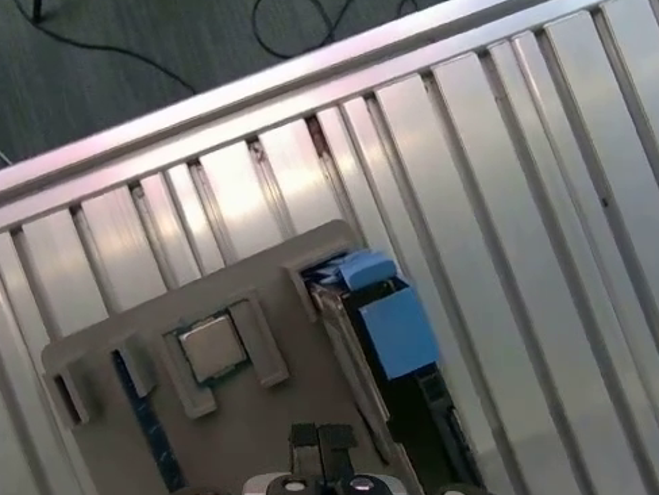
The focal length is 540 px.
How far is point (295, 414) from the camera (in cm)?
32.6
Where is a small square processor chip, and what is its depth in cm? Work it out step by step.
Pixel: (214, 348)
Edges: (202, 322), (224, 375)
Apparent size = √((224 − 202)² + (375 − 322)²) = 57 px
True size ≈ 3.4 cm
Depth = focal length × true size / apparent size = 540 × 3.4 / 57 = 32.2 cm
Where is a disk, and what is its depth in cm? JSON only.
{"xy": [376, 318], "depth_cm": 17.9}
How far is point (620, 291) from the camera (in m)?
0.343
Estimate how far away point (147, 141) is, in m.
0.345
